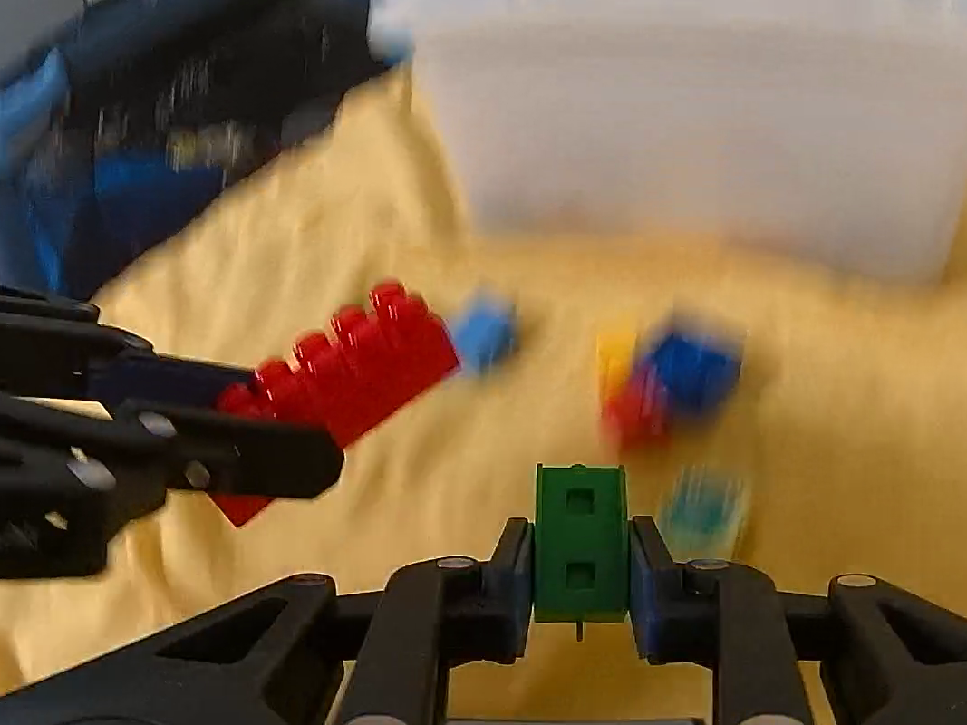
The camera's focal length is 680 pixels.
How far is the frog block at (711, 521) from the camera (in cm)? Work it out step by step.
Actual size ≈ 2.5 cm
Opposite edges: (661, 508), (743, 529)
Apparent size = √((743 - 661)² + (529 - 508)²) = 85 px
Depth = focal length × actual size / apparent size = 680 × 2.5 / 85 = 20.0 cm
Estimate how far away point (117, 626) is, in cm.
19.2
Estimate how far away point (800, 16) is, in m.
0.181
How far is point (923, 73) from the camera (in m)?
0.188
